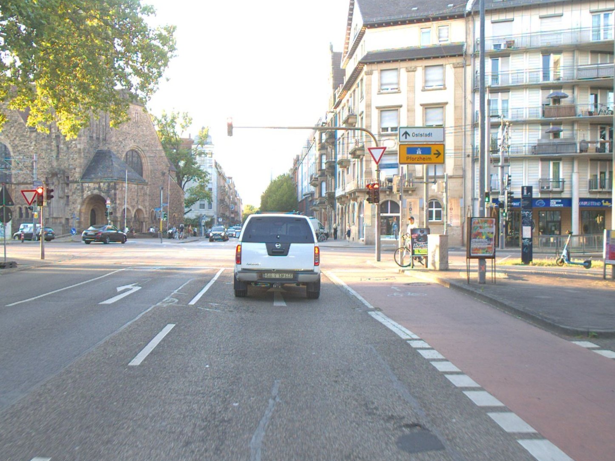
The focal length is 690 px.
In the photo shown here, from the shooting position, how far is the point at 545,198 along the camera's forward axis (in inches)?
2214

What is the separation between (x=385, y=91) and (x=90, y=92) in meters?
33.5

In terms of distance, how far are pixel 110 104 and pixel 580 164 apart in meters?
39.4

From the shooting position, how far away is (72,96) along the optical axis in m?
34.3

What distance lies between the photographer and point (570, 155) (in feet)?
180

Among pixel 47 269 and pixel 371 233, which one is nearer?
pixel 47 269

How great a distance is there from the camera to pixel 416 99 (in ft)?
195

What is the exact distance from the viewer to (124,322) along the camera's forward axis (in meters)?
10.7

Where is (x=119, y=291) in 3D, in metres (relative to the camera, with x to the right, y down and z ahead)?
(-4.37, 1.36, 15.91)

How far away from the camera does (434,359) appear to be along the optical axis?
801cm

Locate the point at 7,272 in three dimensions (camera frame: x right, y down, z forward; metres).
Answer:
(-10.61, 1.41, 24.07)

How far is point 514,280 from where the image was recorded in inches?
673

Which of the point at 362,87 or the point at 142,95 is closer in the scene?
the point at 142,95

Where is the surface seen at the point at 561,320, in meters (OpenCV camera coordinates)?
(3.87, 1.31, 10.55)

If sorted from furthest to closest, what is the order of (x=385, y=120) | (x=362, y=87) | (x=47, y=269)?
(x=362, y=87), (x=385, y=120), (x=47, y=269)

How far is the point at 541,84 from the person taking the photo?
55447mm

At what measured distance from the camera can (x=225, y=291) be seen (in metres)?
16.1

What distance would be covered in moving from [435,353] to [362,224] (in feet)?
185

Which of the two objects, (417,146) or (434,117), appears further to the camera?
(434,117)

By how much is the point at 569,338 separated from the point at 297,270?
601cm

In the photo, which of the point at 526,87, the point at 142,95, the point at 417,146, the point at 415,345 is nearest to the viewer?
the point at 415,345

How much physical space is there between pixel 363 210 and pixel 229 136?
31964 millimetres

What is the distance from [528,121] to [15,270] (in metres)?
42.7
